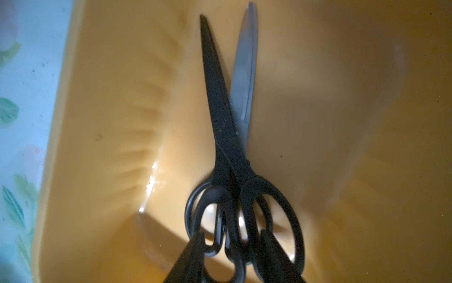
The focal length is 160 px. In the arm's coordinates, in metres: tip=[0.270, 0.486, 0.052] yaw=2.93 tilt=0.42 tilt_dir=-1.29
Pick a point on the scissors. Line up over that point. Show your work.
Scissors: at (227, 137)
Spot straight below the gripper: (233, 224)
Gap right in the picture ≈ -0.007 m
Gap up in the picture ≈ 0.055 m
Picture right, in the arm's axes = (cos(yaw), sin(yaw)) = (cos(2.93), sin(2.93)) = (-0.978, 0.210)
Picture up, in the arm's axes = (-sin(yaw), cos(yaw)) = (-0.210, -0.978)
Move = gap right * picture right + gap up * picture up = -0.007 * (-0.978, 0.210) + 0.055 * (-0.210, -0.978) = (-0.005, -0.055) m
Target = tip + move = (0.270, 0.486) + (-0.005, -0.055) = (0.265, 0.431) m
Length of the move = sqrt((-0.005)^2 + (-0.055)^2) = 0.055 m
Lined up to begin with (within 0.02 m)? 0.055 >= 0.02, so no
